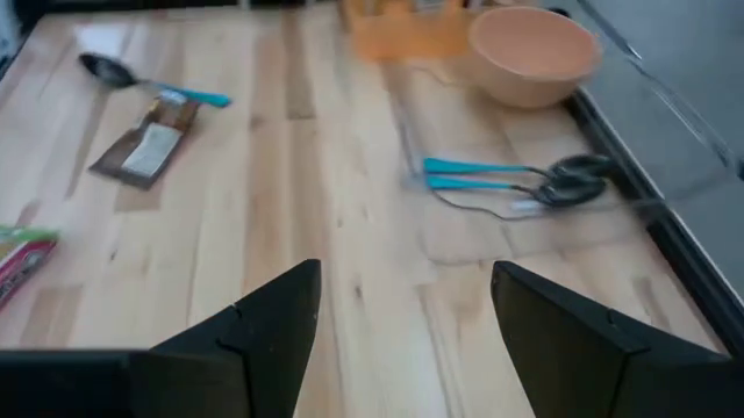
(1) If this photo were cropped to just its left half, would most of the spoon at (x=101, y=65) survive the crop?
(a) no
(b) yes
Solution: b
(2) Gust hitting the barcode at (x=143, y=163) on its centre-facing side: would it move right or left in the photo?
(a) left
(b) right
Solution: a
(3) Moving the barcode at (x=143, y=163) away from the photo's centre by pulling: which side is the puller on, right or left?
(a) left
(b) right
Solution: a
(4) Which way should the gripper drift, left or right, to bump into the spoon at (x=101, y=65)?
(a) right
(b) left
Solution: b
